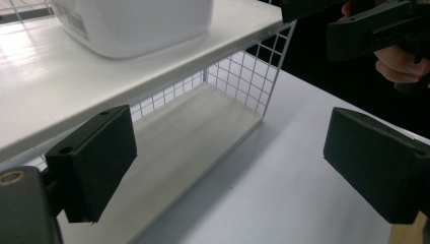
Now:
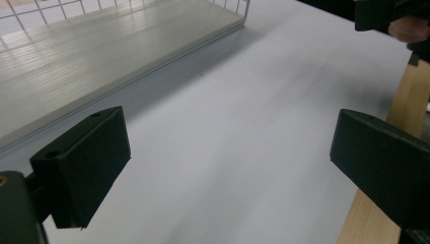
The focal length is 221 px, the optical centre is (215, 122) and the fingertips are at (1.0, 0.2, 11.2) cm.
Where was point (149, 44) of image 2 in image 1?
[185, 161]
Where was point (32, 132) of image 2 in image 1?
out of view
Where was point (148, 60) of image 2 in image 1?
[187, 182]
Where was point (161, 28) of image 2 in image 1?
[194, 139]
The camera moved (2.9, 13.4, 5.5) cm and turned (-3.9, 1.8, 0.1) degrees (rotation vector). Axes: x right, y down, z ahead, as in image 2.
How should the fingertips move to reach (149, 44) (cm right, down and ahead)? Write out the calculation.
Match in image 1: (185, 161)
Lens distortion: small
Without the rotation = (185, 161) rotated by (3.9, -1.8, -0.1) degrees = (178, 146)
Parallax in y = 146 - 44 = 102 px
Pixels from centre = 146 - 122 = 24 px
Depth = (focal length · move down - pixels from centre · move ahead) / parallax = (221 · 13.4 - 24 · 5.5) / 102 = (2961.4 - 132) / 102 = 2829.4 / 102 = 27.7 cm
Right of the camera = (x - centre x) · depth / focal length = (149 - 215) · 27.7 / 221 = -8.3 cm
Down from the camera = (y - centre y) · depth / focal length = (44 - 122) · 27.7 / 221 = -9.8 cm
From the fingertips = (right, down, depth) - fingertips = (-8.3, -9.8, 27.7) - (1.0, 0.2, 11.2) = (-9.3, -10.0, 16.5) cm
Would the fingertips close on that exact spot? no
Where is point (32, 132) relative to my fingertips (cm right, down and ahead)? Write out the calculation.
Match in image 1: out of view, so can't triangulate
Estimated depth ≈ 18.3 cm
Right of the camera ≈ -15.3 cm
Down from the camera ≈ 0.9 cm
From the fingertips = (right, down, depth) - fingertips = (-15.3, 0.9, 18.3) - (1.0, 0.2, 11.2) = (-16.3, 0.7, 7.1) cm
Would the fingertips close on that exact spot? no
